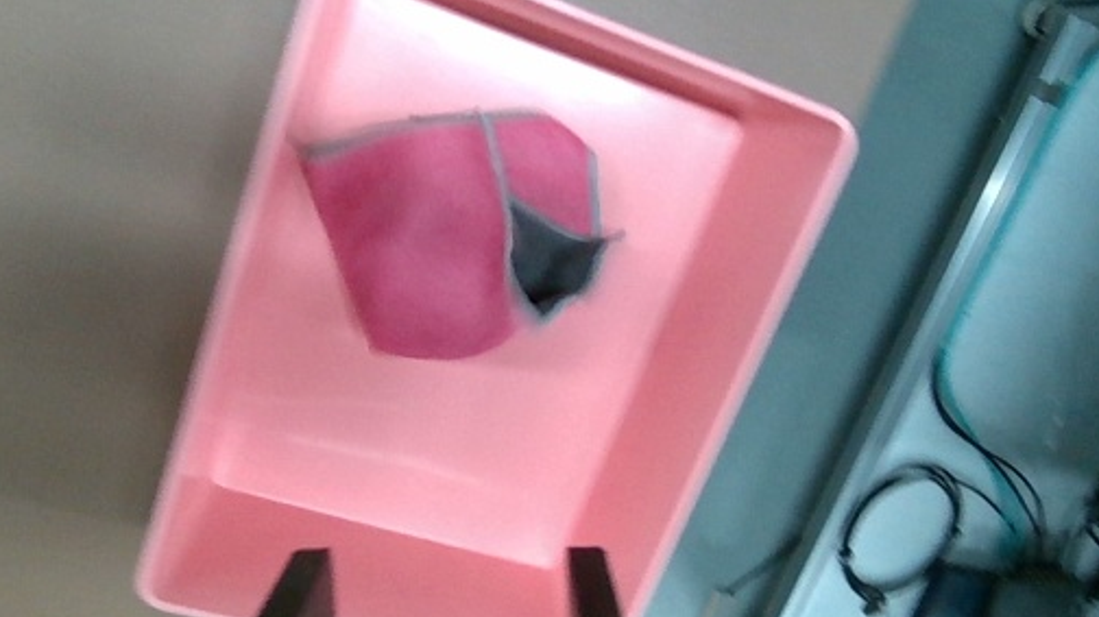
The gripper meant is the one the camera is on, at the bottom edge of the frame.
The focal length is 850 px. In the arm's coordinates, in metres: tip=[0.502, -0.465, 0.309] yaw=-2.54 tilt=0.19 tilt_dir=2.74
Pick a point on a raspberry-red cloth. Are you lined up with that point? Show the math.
Raspberry-red cloth: pixel (435, 245)
Where the gripper would land: (422, 249)
Error right in the picture: about 0.007 m
Error up in the picture: about 0.001 m
Picture right, in the arm's axes = (cos(yaw), sin(yaw)) = (cos(-2.54), sin(-2.54)) = (-0.824, -0.566)
Picture up, in the arm's axes = (-sin(yaw), cos(yaw)) = (0.566, -0.824)
Move = error right * picture right + error up * picture up = 0.007 * (-0.824, -0.566) + 0.001 * (0.566, -0.824) = (-0.005, -0.005) m
Goal = tip + move = (0.502, -0.465) + (-0.005, -0.005) = (0.497, -0.470) m
Length of the move = sqrt((-0.005)^2 + (-0.005)^2) = 0.007 m
Lined up (within 0.02 m)? 0.007 < 0.02, so yes
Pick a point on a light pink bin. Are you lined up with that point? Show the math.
Light pink bin: pixel (720, 386)
Where the gripper would land: (422, 249)
Error right in the picture: about 0.143 m
Error up in the picture: about -0.063 m
Picture right, in the arm's axes = (cos(yaw), sin(yaw)) = (cos(-2.54), sin(-2.54)) = (-0.824, -0.566)
Picture up, in the arm's axes = (-sin(yaw), cos(yaw)) = (0.566, -0.824)
Move = error right * picture right + error up * picture up = 0.143 * (-0.824, -0.566) + (-0.063) * (0.566, -0.824) = (-0.153, -0.029) m
Goal = tip + move = (0.502, -0.465) + (-0.153, -0.029) = (0.349, -0.494) m
Length of the move = sqrt((-0.153)^2 + (-0.029)^2) = 0.156 m
Lined up (within 0.02 m)? 0.156 >= 0.02, so no
